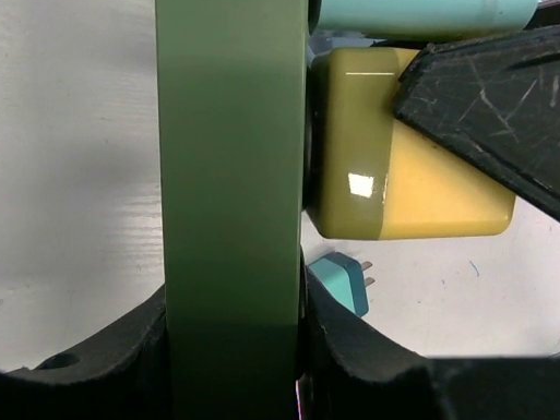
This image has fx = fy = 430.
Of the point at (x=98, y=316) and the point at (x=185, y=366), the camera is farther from the point at (x=98, y=316).
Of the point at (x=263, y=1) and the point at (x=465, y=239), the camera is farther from the point at (x=465, y=239).
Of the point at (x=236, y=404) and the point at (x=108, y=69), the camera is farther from the point at (x=108, y=69).
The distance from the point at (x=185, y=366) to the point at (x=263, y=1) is 2.9 inches.
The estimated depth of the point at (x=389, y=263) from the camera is 12.6 inches.
